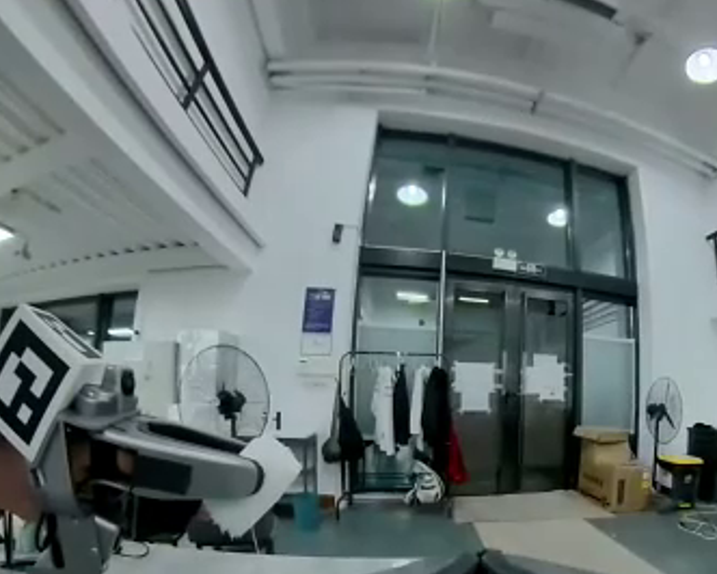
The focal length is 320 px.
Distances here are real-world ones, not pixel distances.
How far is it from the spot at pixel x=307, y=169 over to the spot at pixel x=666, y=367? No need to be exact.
4.7 metres
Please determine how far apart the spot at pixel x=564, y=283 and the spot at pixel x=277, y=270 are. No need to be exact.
3.1 metres
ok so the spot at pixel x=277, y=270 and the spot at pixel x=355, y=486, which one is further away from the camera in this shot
the spot at pixel x=277, y=270
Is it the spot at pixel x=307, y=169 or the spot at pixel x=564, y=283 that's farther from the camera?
the spot at pixel x=307, y=169
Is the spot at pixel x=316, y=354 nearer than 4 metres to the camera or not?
yes
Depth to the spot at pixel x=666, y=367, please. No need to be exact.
2.6 metres
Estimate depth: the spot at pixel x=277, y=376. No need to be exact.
3.2 metres
